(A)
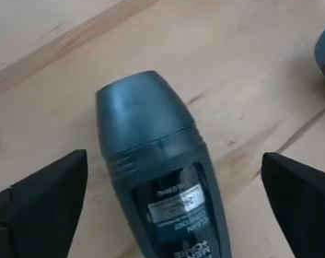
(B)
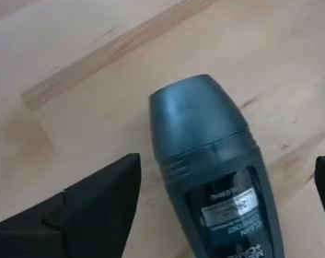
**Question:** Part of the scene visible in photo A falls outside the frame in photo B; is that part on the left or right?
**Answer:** right

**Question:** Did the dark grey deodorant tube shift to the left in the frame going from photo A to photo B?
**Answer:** no

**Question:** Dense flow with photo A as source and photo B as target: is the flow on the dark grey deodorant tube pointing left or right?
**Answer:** right

